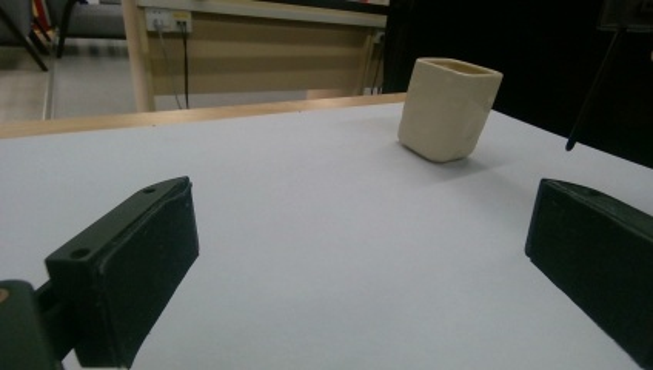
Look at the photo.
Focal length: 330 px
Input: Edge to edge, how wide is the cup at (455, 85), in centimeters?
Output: 9.6 centimeters
